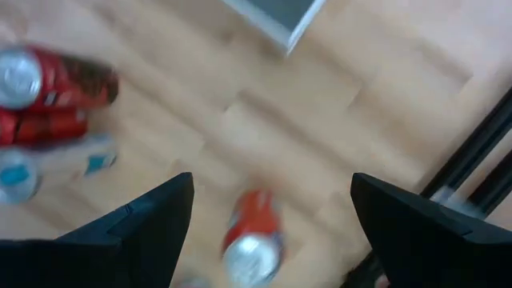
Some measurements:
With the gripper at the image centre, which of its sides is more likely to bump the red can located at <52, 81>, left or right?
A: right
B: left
B
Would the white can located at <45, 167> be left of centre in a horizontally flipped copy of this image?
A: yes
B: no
B
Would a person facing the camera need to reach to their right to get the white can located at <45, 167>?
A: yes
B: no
A
